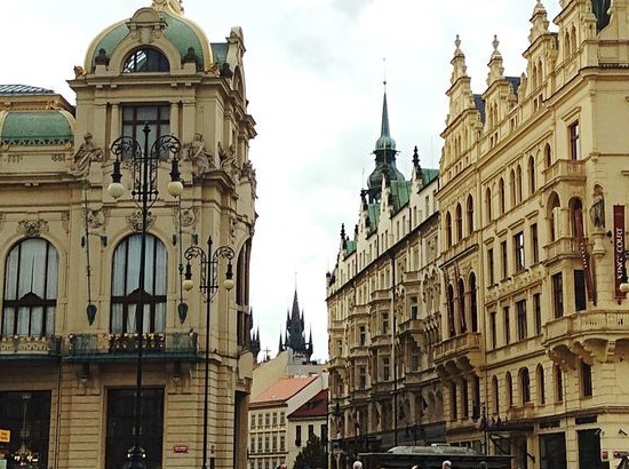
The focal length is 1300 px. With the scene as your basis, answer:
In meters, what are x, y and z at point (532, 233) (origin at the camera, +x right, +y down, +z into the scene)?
(9.96, -0.03, 59.50)

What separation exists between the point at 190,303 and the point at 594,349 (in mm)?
16177

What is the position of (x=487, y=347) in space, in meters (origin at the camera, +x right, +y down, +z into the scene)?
(8.90, 5.77, 67.09)

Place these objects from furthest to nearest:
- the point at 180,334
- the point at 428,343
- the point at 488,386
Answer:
the point at 428,343 → the point at 488,386 → the point at 180,334

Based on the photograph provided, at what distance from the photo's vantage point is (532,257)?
59513 mm

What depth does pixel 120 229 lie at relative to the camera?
176 feet

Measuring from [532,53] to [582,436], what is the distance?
18.2 meters

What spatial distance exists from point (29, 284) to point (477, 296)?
25281 millimetres

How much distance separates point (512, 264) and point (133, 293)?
19571 mm

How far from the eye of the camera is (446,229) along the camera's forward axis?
76427 millimetres

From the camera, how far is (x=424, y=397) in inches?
3129

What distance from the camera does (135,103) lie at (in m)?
54.7

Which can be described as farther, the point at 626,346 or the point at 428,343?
the point at 428,343

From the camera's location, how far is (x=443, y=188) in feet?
252

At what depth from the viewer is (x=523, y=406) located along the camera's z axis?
59.9 m

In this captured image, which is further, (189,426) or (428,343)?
(428,343)

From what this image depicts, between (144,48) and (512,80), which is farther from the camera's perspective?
(512,80)

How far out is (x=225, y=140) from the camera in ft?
186

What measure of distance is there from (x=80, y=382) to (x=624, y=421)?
71.0 feet

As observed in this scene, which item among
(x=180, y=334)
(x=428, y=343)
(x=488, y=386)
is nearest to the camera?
(x=180, y=334)

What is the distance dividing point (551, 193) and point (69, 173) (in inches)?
806

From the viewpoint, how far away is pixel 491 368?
66.1 m

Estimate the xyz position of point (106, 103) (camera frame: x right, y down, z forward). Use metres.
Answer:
(-8.72, -5.51, 54.64)
